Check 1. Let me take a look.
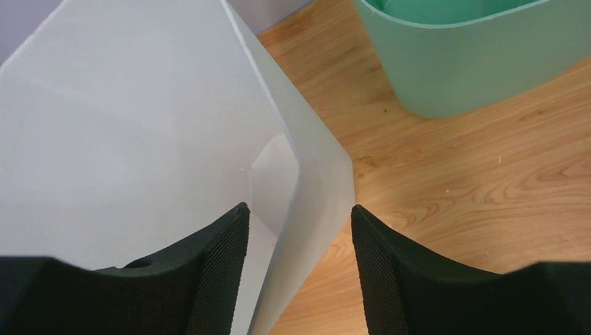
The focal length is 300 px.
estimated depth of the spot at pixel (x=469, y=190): 34.2 cm
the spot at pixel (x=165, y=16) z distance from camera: 19.4 cm
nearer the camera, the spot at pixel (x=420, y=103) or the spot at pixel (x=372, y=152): the spot at pixel (x=420, y=103)
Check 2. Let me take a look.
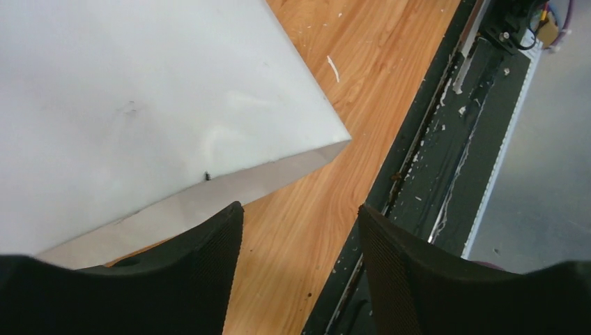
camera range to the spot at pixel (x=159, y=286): 6.1 cm
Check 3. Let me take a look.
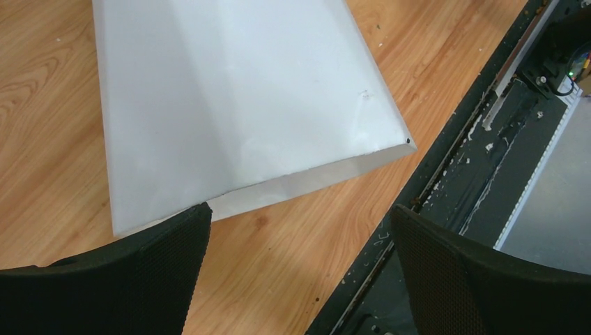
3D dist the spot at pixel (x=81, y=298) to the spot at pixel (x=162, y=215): 12.1 cm
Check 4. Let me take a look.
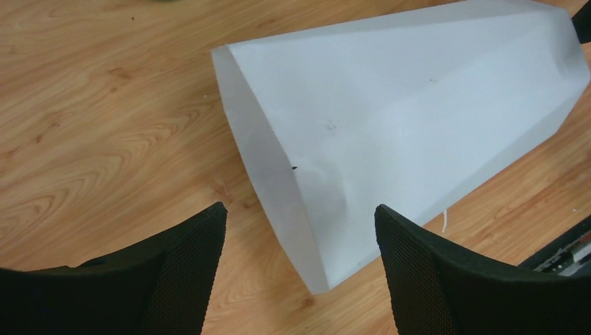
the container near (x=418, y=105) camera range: 19.1 cm
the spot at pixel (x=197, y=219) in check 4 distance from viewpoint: 11.6 cm
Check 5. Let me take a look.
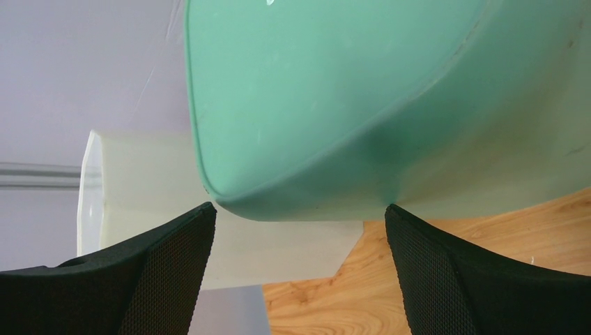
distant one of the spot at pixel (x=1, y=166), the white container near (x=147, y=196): the spot at pixel (x=1, y=166)
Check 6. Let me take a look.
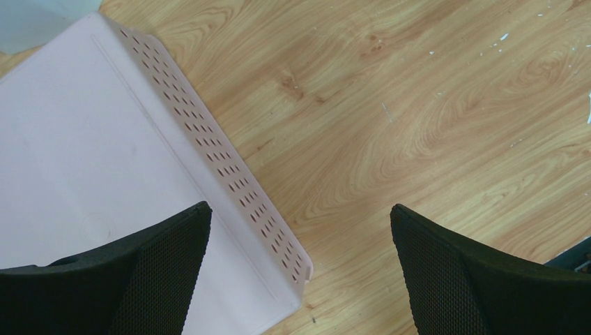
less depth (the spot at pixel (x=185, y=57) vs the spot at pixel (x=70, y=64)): the spot at pixel (x=70, y=64)
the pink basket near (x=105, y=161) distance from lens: 21.9 cm
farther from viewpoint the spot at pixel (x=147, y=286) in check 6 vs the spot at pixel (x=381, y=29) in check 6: the spot at pixel (x=381, y=29) in check 6
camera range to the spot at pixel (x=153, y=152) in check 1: 28.8 cm
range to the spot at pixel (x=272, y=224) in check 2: 31.5 cm
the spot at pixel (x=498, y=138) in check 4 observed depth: 22.4 cm
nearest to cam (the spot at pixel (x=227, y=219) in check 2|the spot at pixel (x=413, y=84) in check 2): the spot at pixel (x=227, y=219) in check 2
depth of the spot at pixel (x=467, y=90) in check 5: 8.7 cm
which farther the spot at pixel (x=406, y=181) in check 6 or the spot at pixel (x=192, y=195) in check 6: the spot at pixel (x=406, y=181) in check 6
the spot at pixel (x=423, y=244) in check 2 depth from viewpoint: 9.2 cm
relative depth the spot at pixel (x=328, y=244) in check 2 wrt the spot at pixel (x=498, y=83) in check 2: -10.4 cm
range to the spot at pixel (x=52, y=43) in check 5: 28.2 cm
